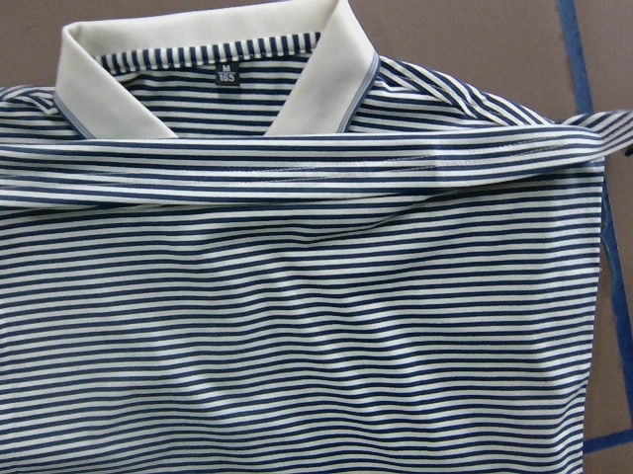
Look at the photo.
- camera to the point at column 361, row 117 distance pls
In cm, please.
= 28.3
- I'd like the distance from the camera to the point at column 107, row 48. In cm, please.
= 26.8
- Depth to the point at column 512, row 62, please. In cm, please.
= 27.9
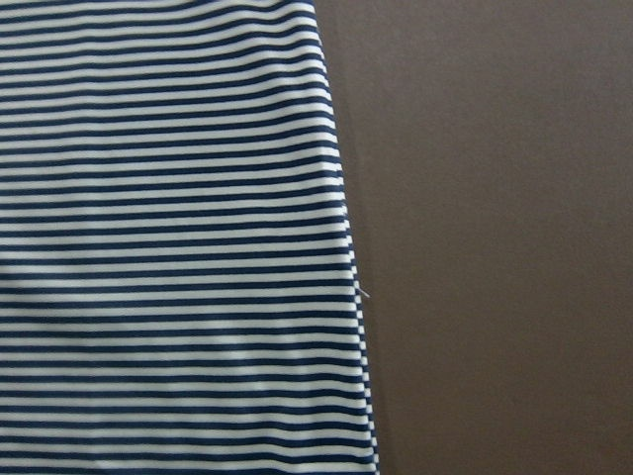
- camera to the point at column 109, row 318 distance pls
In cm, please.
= 19.2
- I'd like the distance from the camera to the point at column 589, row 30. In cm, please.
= 19.7
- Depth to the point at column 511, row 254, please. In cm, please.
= 18.8
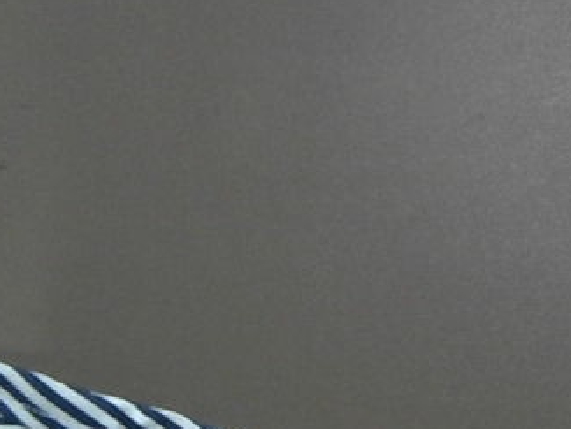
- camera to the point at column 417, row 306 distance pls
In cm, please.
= 23.3
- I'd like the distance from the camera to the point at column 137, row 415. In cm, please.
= 23.0
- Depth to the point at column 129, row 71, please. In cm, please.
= 27.2
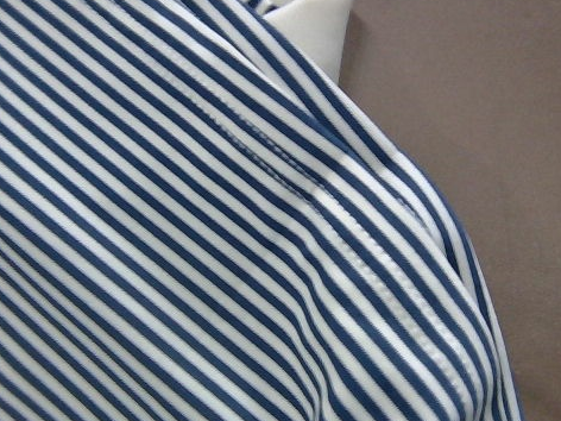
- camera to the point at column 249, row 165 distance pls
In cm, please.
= 16.7
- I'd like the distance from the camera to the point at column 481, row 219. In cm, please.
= 17.2
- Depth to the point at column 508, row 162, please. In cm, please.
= 17.3
